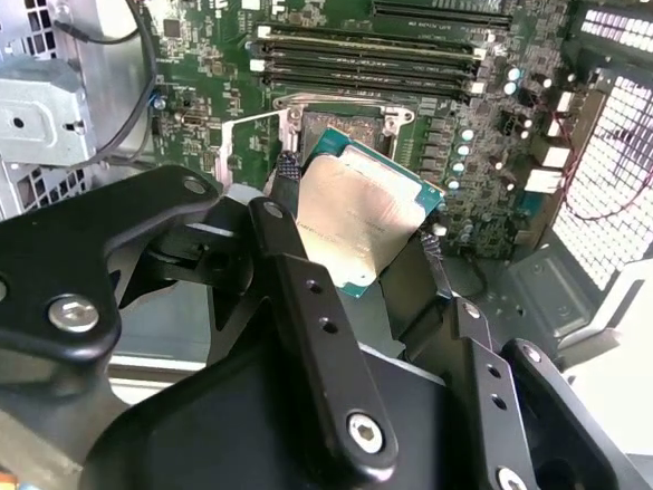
1. Camera distance of the spot at pixel column 19, row 449?
[a] 0.2 inches
[b] 0.5 inches
[c] 1.1 inches
[d] 2.2 inches
[d] 2.2 inches
2. Between the spot at pixel column 599, row 198 and the spot at pixel column 541, row 194, what's closest to the camera?
[a] the spot at pixel column 599, row 198
[b] the spot at pixel column 541, row 194
[a] the spot at pixel column 599, row 198
3. Can you see whether the spot at pixel column 591, row 434 or the spot at pixel column 409, row 330 is farther from the camera?
[a] the spot at pixel column 591, row 434
[b] the spot at pixel column 409, row 330
[b] the spot at pixel column 409, row 330
4. i need the depth for the spot at pixel column 142, row 51
[a] 19.5 inches
[b] 12.4 inches
[b] 12.4 inches
5. I'd like the distance from the camera to the spot at pixel column 20, row 157.
[a] 10.1 inches
[b] 15.2 inches
[a] 10.1 inches
6. Distance of the spot at pixel column 591, row 434 relative to the spot at pixel column 599, row 198?
[a] 4.5 inches
[b] 9.2 inches
[b] 9.2 inches
7. Work out how far the spot at pixel column 409, row 330 is from the spot at pixel column 20, row 157.
[a] 19.4 inches
[b] 10.0 inches
[b] 10.0 inches
